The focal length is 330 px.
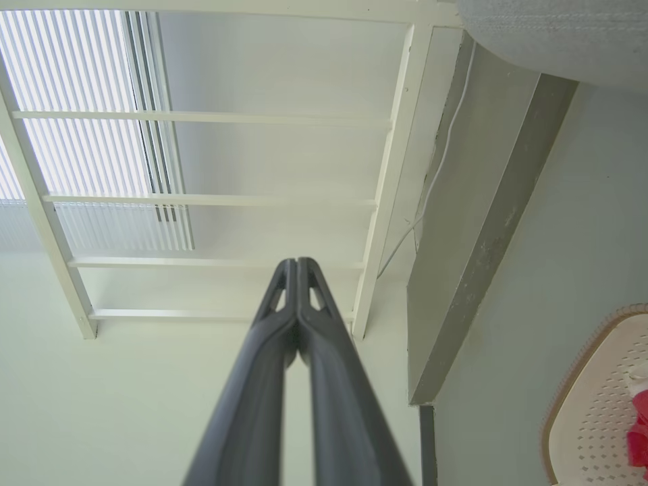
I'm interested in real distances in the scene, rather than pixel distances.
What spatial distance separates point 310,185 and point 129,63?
560 mm

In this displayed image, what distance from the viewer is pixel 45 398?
86.2cm

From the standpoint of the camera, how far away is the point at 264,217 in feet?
3.447

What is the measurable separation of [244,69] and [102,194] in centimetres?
48.6

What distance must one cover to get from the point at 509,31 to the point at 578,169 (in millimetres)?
397

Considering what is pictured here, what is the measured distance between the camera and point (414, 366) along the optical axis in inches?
39.81

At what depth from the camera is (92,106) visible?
2.218 ft

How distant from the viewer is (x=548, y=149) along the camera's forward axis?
619 mm

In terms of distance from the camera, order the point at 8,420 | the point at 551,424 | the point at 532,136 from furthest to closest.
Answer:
the point at 8,420
the point at 532,136
the point at 551,424

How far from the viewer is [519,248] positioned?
698mm

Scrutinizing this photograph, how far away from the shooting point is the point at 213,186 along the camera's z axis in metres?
0.973

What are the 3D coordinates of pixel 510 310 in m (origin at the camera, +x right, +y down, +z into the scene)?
(0.384, 0.139, 0.718)

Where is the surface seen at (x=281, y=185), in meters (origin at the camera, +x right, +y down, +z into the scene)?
(-0.131, -0.175, 1.001)

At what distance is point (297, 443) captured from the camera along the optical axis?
935 mm

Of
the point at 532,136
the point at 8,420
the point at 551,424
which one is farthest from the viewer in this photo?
the point at 8,420

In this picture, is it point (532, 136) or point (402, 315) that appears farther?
point (402, 315)

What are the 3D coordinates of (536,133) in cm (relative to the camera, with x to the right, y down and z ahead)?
(36.8, -19.1, 60.2)

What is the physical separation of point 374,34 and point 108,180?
76.5 cm

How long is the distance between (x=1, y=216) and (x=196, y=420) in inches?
36.38

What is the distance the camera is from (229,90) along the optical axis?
0.841 m

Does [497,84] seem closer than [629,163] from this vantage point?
No

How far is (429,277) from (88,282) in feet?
3.355

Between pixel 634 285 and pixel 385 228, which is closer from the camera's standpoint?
pixel 634 285
